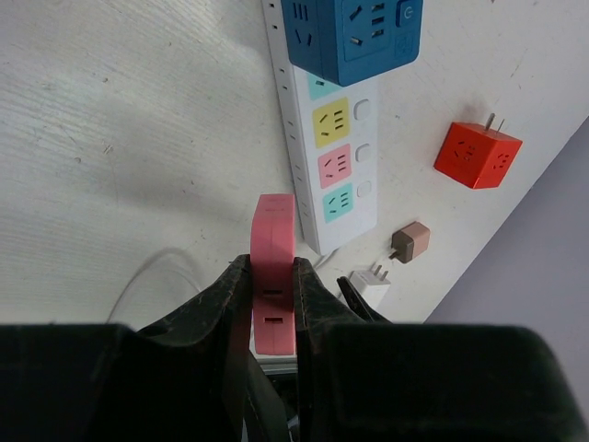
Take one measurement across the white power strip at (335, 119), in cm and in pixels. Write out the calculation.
True span ≈ 8.2 cm
Edge pixels: (285, 129), (377, 112)
Apparent span = √((377 − 285)² + (129 − 112)²) = 94 px
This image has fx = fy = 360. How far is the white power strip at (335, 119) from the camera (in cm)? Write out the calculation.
Depth = focal length × true span / apparent span = 360 × 8.2 / 94 = 31.4 cm
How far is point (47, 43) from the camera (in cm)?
19.8
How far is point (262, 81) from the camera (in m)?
0.274
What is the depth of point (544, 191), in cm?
65.6
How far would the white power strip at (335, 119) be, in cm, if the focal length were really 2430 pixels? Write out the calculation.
Depth = focal length × true span / apparent span = 2430 × 8.2 / 94 = 212.0 cm
